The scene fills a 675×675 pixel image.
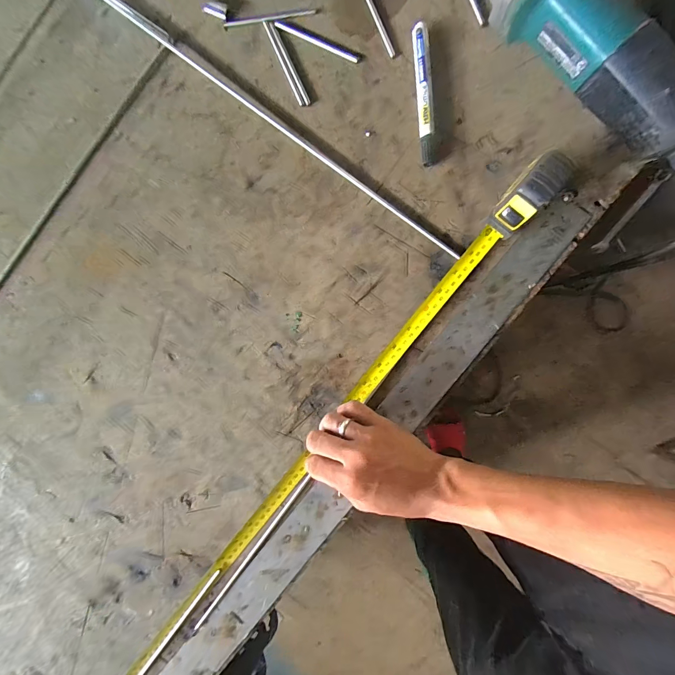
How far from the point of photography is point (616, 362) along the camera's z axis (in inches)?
41.37

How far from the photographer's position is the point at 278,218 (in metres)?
0.37

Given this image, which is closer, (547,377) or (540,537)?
(540,537)

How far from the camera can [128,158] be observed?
0.38 meters

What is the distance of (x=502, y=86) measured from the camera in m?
0.35

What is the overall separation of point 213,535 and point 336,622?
1.06 meters

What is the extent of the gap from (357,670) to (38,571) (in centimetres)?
121.5

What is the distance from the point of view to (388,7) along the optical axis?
0.36 meters

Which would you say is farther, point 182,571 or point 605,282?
point 605,282

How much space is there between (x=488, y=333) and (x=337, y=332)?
16.1cm

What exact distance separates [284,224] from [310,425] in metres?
0.23

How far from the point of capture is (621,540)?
22.0cm

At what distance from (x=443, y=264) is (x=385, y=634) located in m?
1.34

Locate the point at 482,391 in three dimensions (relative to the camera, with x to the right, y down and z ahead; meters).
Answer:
(0.468, 0.173, 1.066)

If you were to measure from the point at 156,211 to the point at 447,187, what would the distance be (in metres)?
0.33

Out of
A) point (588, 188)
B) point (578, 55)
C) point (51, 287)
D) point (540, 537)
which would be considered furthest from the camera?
point (51, 287)

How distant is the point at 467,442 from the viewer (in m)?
1.04

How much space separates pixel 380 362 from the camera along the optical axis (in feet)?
1.18

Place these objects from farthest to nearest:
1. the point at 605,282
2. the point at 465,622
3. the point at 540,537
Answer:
the point at 605,282, the point at 465,622, the point at 540,537

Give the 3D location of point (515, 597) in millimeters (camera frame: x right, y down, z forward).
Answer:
(287, 419, 534)

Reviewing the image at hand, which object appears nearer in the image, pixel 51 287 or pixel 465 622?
pixel 51 287

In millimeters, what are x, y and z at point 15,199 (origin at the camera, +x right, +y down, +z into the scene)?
(-380, -162, 390)

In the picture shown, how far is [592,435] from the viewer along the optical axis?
1.05 metres
